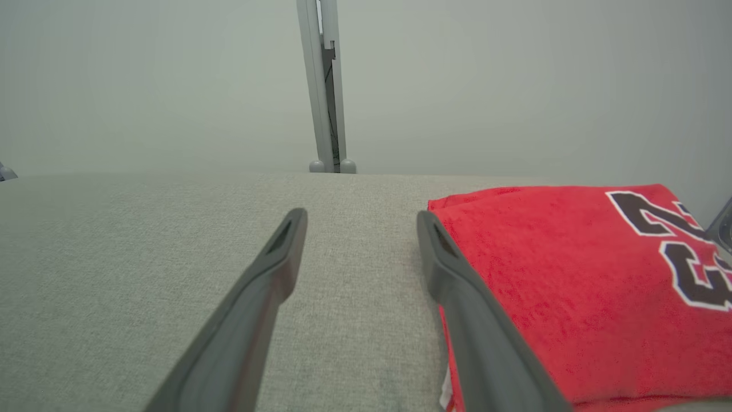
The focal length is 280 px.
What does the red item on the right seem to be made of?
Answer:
It seems to be made of soft, slightly fuzzy fabric.
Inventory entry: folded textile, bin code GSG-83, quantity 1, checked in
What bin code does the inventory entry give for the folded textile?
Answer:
GSG-83
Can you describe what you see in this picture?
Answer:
My two grey gripper fingers reach over a grey surface with a folded red cloth bearing black-and-white characters on the right, and a pale wall with a metal post behind.
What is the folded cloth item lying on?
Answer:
A grey fabric-like surface
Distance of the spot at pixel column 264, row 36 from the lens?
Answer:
Roughly 55.3 cm.
